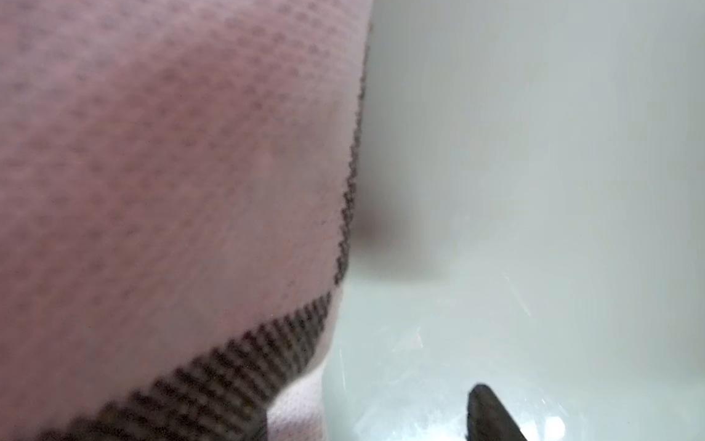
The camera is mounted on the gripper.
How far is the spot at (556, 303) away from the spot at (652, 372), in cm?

4.3

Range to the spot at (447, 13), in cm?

10.1

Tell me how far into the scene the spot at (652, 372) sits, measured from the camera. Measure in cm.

13.5

